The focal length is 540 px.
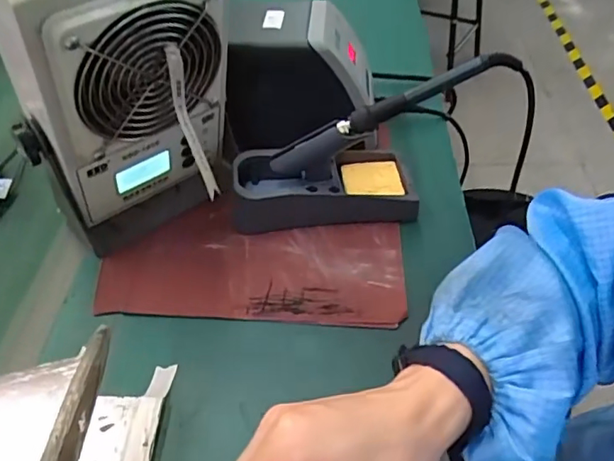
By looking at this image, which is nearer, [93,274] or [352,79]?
[93,274]

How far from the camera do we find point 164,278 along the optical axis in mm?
457

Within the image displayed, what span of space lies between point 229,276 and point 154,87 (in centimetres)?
16.4

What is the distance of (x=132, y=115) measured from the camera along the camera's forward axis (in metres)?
0.409

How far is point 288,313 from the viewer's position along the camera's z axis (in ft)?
1.424

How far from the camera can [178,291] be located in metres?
0.446

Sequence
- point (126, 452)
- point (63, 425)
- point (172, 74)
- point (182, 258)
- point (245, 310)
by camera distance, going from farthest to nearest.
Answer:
point (182, 258) → point (245, 310) → point (172, 74) → point (126, 452) → point (63, 425)

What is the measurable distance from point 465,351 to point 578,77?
2011 mm

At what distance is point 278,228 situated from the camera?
0.498 metres

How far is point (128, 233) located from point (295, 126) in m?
0.231

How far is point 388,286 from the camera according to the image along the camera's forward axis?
45.0 cm

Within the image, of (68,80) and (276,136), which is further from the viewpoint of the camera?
(276,136)

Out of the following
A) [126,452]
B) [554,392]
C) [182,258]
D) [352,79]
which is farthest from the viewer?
[352,79]

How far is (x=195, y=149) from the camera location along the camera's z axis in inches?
15.60

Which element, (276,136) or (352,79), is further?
(276,136)

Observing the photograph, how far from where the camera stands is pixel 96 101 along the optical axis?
15.17 inches

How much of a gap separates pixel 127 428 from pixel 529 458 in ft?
0.819

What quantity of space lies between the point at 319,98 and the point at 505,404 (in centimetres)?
38.2

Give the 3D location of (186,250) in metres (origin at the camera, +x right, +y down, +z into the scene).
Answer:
(-0.108, 0.017, 0.487)

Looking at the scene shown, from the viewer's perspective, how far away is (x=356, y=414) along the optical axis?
281 mm

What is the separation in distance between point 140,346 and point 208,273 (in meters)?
0.084

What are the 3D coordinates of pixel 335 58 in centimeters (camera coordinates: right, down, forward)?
(2.6, -16.2, 51.4)

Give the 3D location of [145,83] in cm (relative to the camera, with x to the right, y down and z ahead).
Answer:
(-11.7, -10.6, 39.4)
